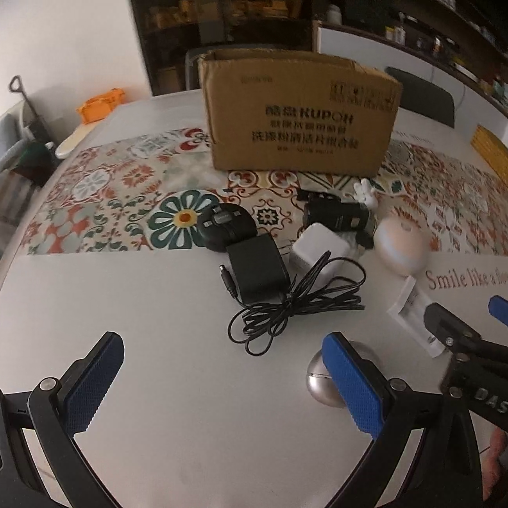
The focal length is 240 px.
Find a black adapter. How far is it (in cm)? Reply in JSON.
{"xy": [259, 269], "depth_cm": 18.9}
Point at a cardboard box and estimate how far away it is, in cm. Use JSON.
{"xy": [278, 110], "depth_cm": 21.8}
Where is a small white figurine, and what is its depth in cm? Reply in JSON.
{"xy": [365, 193], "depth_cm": 23.5}
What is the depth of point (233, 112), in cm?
22.5
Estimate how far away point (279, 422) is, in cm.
14.8
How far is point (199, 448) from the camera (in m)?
0.142
